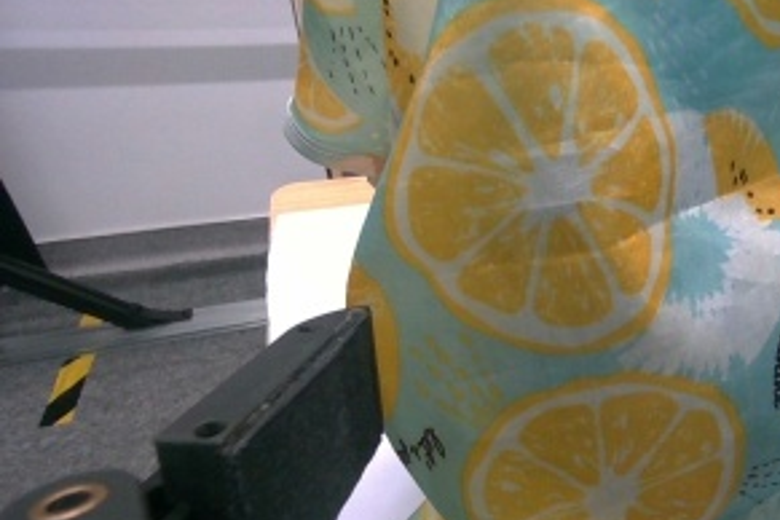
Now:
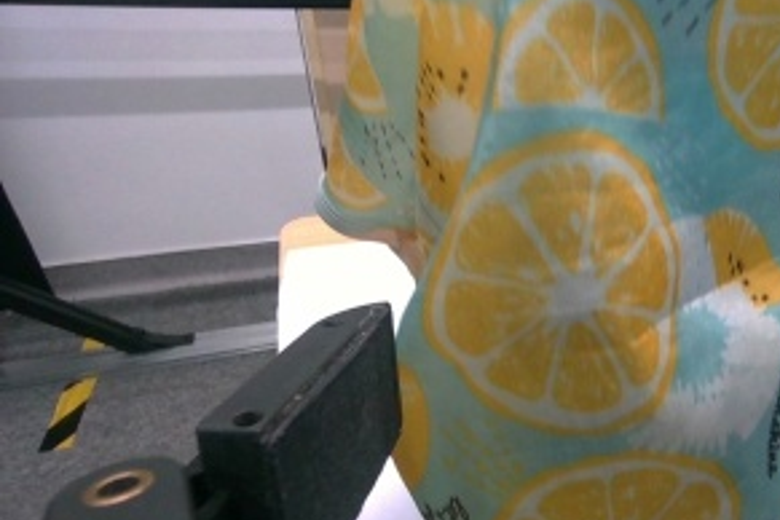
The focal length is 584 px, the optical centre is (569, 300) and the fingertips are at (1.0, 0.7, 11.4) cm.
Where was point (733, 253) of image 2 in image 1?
[735, 160]
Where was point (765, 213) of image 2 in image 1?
[772, 120]
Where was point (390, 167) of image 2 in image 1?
[360, 80]
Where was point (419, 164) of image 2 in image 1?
[389, 70]
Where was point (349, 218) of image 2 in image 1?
[321, 143]
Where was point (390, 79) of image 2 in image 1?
out of view
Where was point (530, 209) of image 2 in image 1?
[502, 79]
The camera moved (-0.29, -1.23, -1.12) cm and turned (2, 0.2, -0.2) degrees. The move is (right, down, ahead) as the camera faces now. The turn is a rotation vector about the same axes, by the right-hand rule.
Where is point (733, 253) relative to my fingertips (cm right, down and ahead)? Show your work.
Match in image 1: (735, 160)
Lens distortion: small
With the camera's turn undone = (735, 160) rotated by (-2, -0.2, 0.2) degrees = (732, 182)
Shift in y = 182 - 253 = -71 px
Pixels from centre = 182 - 300 = -118 px
Depth = (focal length · move down - pixels from centre · move ahead) / shift = (584 · (-1.23) - (-118) · (-1.12)) / (-71) = (-718.32 - 132.16) / (-71) = -850.48 / (-71) = 12.0 cm
Right of the camera = (x - centre x) · depth / focal length = (733 - 569) · 12.0 / 584 = 3.4 cm
Down from the camera = (y - centre y) · depth / focal length = (253 - 300) · 12.0 / 584 = -1.0 cm
Offset = (right, down, depth) - fingertips = (3.4, -1.0, 12.0) - (1.0, 0.7, 11.4) = (2.4, -1.7, 0.6) cm
If I closed now, would that point be between the fingertips? maybe
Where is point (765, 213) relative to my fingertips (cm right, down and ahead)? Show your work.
Match in image 1: (772, 120)
Lens distortion: small
With the camera's turn undone = (772, 120) rotated by (-2, -0.2, 0.2) degrees = (768, 143)
Shift in y = 143 - 213 = -70 px
Pixels from centre = 143 - 300 = -157 px
Depth = (focal length · move down - pixels from centre · move ahead) / shift = (584 · (-1.23) - (-157) · (-1.12)) / (-70) = (-718.32 - 175.84) / (-70) = -894.16 / (-70) = 12.8 cm
Right of the camera = (x - centre x) · depth / focal length = (765 - 569) · 12.8 / 584 = 4.3 cm
Down from the camera = (y - centre y) · depth / focal length = (213 - 300) · 12.8 / 584 = -1.9 cm
Offset = (right, down, depth) - fingertips = (4.3, -1.9, 12.8) - (1.0, 0.7, 11.4) = (3.3, -2.6, 1.4) cm
If I closed now, would that point be between the fingertips? no
